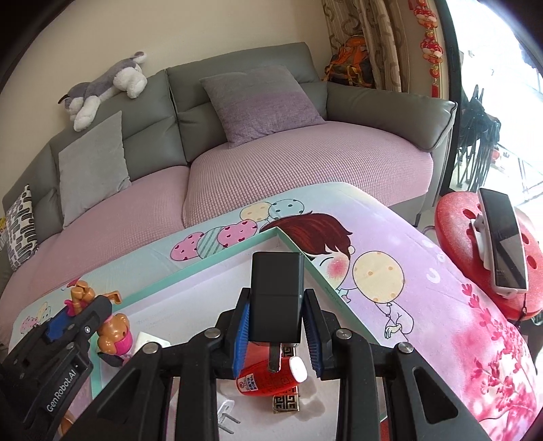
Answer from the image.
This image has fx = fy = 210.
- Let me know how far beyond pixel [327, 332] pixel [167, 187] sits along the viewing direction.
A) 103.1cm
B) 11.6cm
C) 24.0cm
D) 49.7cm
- D
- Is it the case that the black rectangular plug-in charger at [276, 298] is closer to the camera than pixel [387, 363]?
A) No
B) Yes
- A
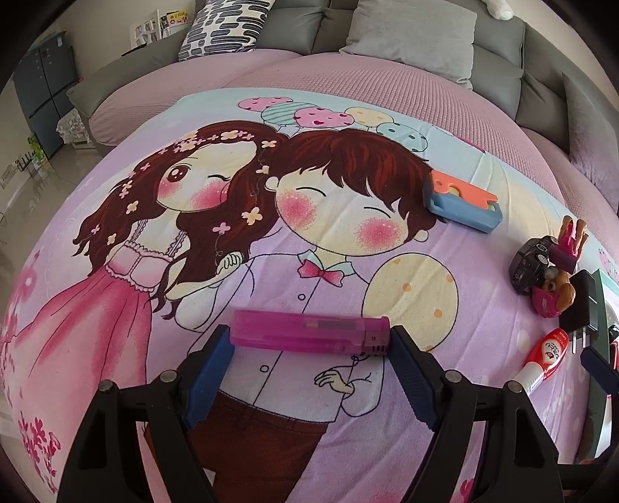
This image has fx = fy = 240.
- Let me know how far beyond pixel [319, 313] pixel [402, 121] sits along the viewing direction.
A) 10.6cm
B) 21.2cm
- A
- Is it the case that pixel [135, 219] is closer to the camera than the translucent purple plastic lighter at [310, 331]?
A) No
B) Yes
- A
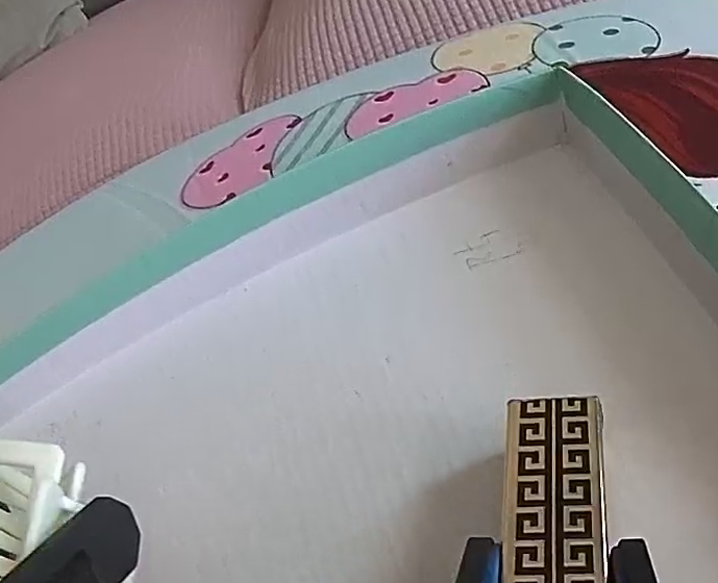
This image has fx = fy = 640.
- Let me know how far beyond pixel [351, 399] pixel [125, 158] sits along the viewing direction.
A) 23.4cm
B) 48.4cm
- A
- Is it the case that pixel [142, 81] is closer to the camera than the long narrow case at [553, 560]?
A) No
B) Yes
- A
